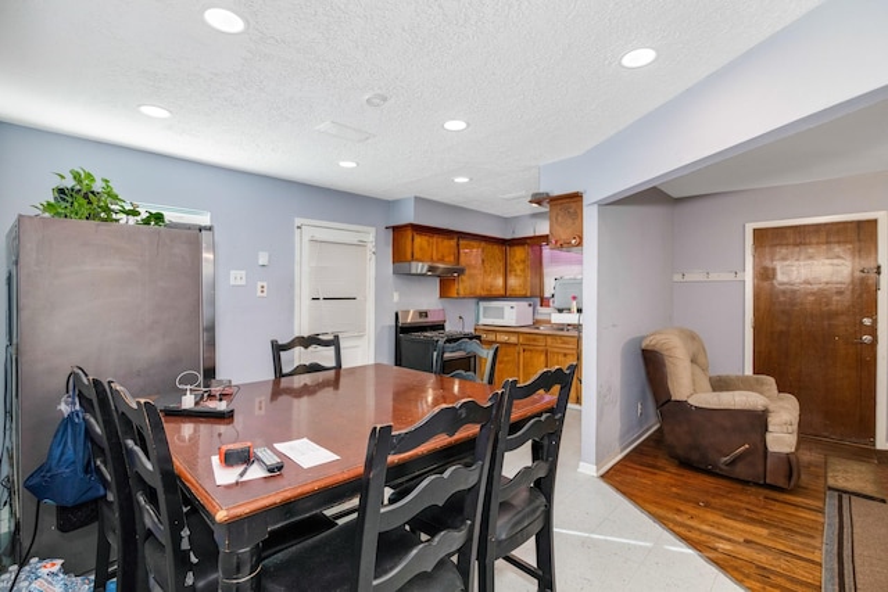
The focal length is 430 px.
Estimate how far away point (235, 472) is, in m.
1.111
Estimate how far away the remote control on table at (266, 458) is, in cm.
115.3
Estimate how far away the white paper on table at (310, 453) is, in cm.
126.2
